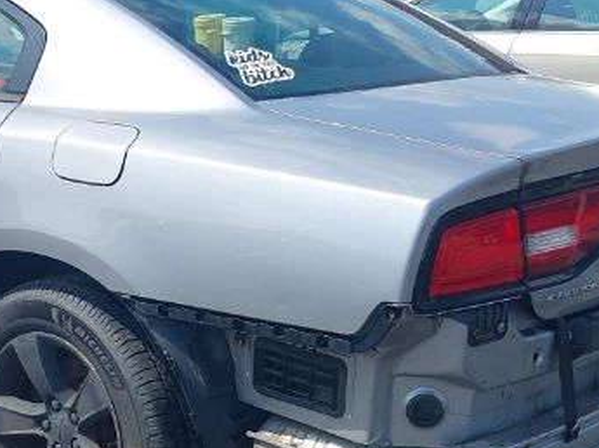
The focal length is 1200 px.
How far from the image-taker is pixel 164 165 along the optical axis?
2661 millimetres

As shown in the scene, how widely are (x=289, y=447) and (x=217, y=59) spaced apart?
3.24 feet

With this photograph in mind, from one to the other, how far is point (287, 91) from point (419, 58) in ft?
2.27

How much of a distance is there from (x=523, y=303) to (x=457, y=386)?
0.24 m

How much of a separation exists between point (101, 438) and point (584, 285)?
1.19m

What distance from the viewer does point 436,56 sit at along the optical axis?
143 inches

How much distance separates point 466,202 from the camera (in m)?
2.42

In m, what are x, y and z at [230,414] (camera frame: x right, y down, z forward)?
(-0.16, 0.43, 2.67)

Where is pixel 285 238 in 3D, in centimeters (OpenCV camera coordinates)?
(-3, 3, 248)

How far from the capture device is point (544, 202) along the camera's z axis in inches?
102

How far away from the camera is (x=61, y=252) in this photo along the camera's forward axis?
110 inches

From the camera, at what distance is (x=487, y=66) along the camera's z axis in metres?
3.73

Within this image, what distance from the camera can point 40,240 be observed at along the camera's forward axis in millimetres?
2831

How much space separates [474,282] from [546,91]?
1.09 metres

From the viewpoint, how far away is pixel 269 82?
301 cm

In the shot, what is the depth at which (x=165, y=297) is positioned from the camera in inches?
104

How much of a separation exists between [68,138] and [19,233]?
0.26m

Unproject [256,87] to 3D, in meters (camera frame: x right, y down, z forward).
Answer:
(-0.11, -0.33, 2.94)
